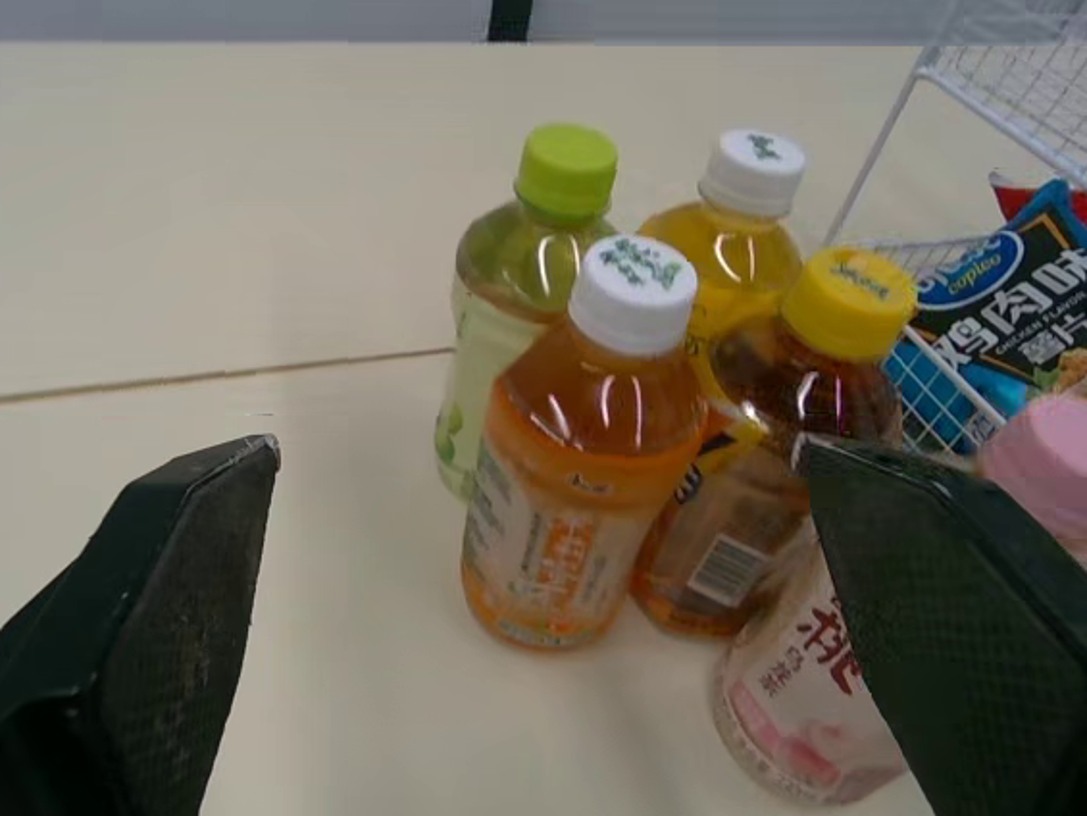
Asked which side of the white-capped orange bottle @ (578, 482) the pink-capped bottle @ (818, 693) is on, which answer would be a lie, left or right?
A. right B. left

B. left

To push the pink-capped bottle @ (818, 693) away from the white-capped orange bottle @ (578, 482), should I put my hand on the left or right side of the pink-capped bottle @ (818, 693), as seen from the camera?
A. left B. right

A. left

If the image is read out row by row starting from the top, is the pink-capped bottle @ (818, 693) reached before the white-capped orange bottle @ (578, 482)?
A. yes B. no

B. no

